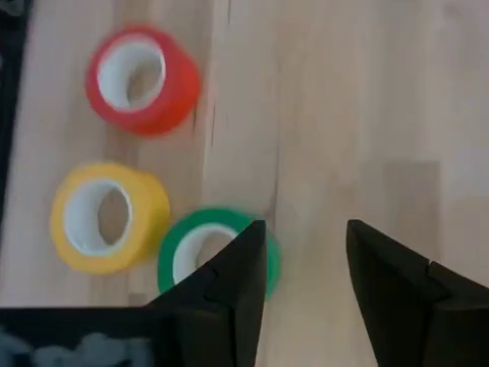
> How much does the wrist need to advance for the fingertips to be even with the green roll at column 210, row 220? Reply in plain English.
The green roll at column 210, row 220 lies ahead of the gripper tips, along the gripper axis, by 7 cm.
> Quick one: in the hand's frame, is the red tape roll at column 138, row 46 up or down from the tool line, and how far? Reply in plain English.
The up/down move of the end effector in its own frame that lines it up with the red tape roll at column 138, row 46 is 6 cm up.
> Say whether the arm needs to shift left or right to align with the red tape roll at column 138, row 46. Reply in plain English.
The side of the gripper that the red tape roll at column 138, row 46 is on is the left.
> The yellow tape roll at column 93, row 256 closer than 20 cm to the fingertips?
Yes.
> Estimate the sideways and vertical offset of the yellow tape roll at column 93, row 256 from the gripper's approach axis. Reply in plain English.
The sideways and vertical offset from the gripper's axis to the yellow tape roll at column 93, row 256 is 11 cm left and 4 cm down.
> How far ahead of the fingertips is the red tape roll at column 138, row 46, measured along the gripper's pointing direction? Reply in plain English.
Measured along the approach axis, the fingertips are short of the red tape roll at column 138, row 46 by 11 cm.
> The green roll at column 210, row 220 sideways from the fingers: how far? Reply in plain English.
To line the gripper up with the green roll at column 210, row 220, it needs to move 5 cm left.
